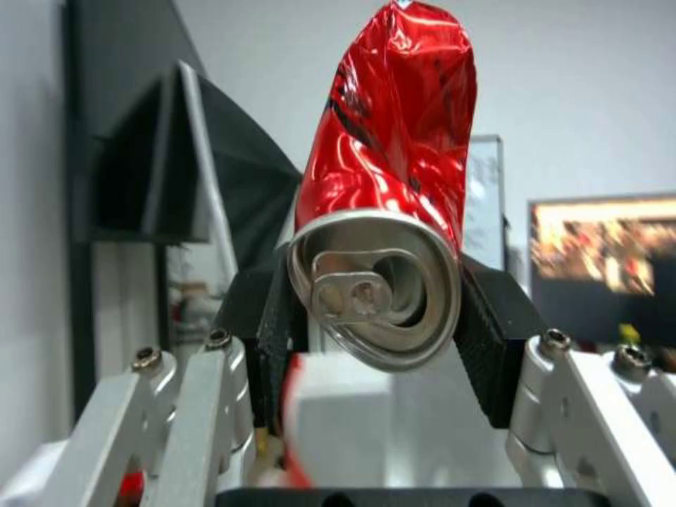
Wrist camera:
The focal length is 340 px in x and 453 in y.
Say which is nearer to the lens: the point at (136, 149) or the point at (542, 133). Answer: The point at (136, 149).
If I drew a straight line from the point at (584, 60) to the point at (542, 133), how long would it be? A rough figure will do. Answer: 2 ft.
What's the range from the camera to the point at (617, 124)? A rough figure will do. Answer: 9 ft.
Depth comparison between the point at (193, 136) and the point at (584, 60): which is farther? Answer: The point at (584, 60).
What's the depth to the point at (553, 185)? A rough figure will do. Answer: 9 ft.
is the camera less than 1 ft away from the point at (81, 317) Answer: Nope.
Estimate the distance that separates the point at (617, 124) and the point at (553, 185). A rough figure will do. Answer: 2 ft.
